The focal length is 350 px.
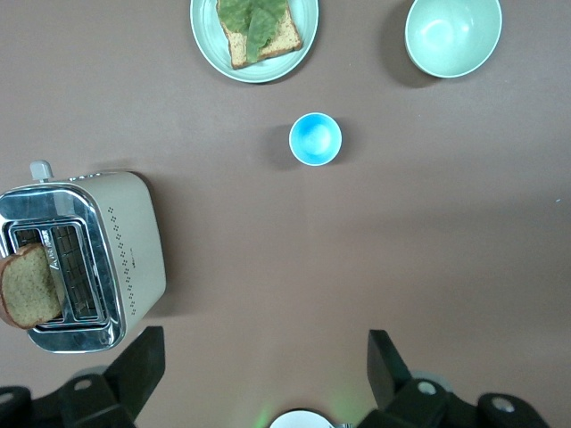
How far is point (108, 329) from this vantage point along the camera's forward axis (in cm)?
49.4

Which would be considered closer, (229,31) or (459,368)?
(229,31)

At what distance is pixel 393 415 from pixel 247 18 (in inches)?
22.45

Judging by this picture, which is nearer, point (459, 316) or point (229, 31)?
point (229, 31)

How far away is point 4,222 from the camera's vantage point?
44.8 centimetres

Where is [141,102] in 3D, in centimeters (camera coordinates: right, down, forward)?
(-25.2, -19.9, 59.0)

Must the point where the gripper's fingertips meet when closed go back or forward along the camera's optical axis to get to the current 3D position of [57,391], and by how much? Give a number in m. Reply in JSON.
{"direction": "back", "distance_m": 0.061}

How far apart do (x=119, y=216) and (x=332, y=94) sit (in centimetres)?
38.5

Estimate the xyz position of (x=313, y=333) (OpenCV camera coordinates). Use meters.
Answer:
(0.049, 0.227, 0.675)

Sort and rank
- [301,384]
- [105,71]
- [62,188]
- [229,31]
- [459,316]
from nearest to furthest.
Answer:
[62,188], [229,31], [105,71], [459,316], [301,384]

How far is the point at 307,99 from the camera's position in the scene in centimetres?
57.8

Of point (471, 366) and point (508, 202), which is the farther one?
point (471, 366)

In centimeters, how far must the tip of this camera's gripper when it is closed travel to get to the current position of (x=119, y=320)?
40.9

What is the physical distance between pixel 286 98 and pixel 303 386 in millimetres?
560

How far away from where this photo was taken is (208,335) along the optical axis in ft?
2.255

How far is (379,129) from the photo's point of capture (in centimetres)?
58.2

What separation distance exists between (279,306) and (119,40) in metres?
0.543

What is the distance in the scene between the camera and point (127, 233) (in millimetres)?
514

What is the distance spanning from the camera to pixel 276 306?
0.665 metres

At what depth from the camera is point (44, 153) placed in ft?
2.028

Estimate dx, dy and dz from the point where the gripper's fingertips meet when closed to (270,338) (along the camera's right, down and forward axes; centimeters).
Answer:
(-2.4, 17.6, 51.7)

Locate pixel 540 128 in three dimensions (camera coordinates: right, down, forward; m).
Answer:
(0.418, -0.148, 0.569)

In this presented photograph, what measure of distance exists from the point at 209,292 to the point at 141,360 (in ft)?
1.813

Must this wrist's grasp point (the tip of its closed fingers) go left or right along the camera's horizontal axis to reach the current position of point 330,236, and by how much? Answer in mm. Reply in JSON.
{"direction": "right", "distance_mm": 87}

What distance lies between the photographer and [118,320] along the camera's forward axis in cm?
49.1

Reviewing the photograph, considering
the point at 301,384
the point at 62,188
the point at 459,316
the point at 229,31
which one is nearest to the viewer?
the point at 62,188

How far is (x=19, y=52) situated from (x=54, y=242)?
36.1 centimetres
